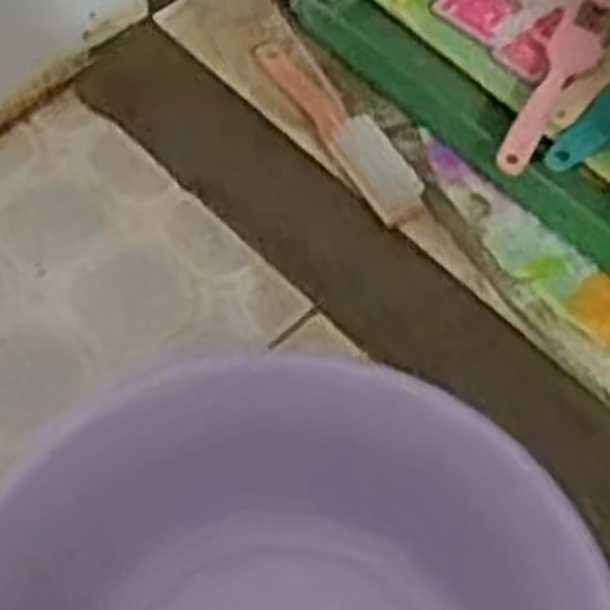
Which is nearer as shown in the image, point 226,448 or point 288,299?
point 226,448

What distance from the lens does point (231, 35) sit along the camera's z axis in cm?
101.7

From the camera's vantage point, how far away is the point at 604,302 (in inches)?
35.68

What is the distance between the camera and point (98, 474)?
29.18 inches

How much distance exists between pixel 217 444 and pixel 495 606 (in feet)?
0.604

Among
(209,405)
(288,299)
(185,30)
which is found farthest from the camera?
(185,30)

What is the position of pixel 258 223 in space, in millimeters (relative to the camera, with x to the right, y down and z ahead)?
(-36, -63, 946)

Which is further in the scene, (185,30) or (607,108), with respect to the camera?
(185,30)

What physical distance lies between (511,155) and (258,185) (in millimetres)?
195

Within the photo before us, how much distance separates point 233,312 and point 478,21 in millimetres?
304

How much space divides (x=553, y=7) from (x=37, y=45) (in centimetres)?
40.9

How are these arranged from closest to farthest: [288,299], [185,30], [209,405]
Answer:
[209,405] → [288,299] → [185,30]

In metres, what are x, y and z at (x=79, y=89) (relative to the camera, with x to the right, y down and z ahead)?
(-0.189, -0.181, 1.020)

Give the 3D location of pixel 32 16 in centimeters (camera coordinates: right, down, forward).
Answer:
(-20.9, -22.1, 93.1)

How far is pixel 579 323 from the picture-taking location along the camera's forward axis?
34.95 inches

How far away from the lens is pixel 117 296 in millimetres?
901

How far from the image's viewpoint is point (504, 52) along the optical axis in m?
0.958

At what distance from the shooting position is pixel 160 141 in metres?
0.987

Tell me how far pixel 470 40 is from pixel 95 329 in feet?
1.202

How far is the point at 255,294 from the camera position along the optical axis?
914mm

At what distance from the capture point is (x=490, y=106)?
36.69 inches

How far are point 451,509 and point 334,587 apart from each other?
9.0 centimetres
